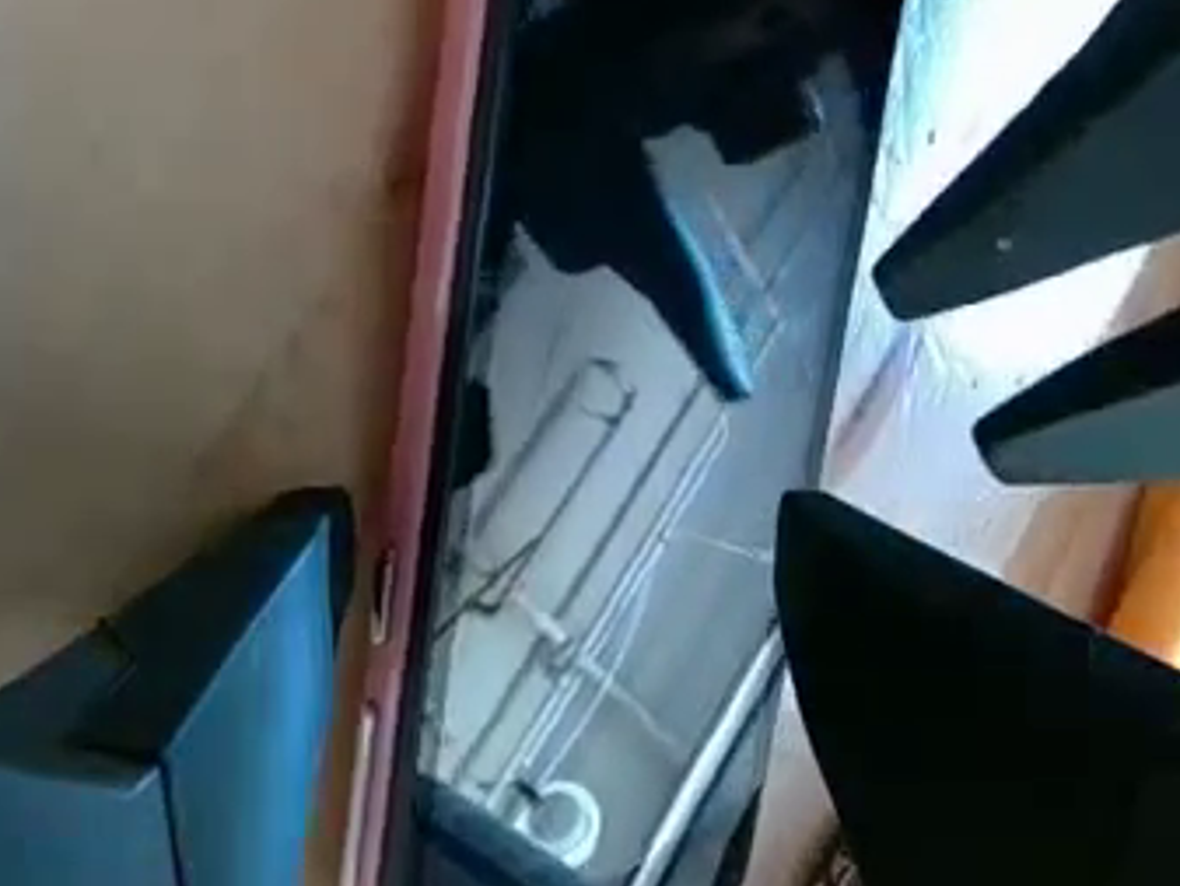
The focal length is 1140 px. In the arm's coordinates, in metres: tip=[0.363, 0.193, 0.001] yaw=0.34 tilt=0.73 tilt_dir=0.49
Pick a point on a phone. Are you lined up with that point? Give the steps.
Phone: pixel (649, 348)
Where the gripper would land if it went straight down: (509, 509)
Gap right in the image ≈ 0.022 m
Gap up in the image ≈ 0.014 m
Image right, in the arm's axes = (cos(yaw), sin(yaw)) = (cos(0.34), sin(0.34)) = (0.943, 0.333)
Image up, in the arm's axes = (-sin(yaw), cos(yaw)) = (-0.333, 0.943)
Move = gap right · image right + gap up · image up = 0.022 · (0.943, 0.333) + 0.014 · (-0.333, 0.943) = (0.016, 0.021) m
New position = tip + move = (0.363, 0.193) + (0.016, 0.021) = (0.379, 0.214) m
Length of the move = √(0.016² + 0.021²) = 0.026 m
Lined up (within 0.02 m)? 0.026 ≥ 0.02, so no
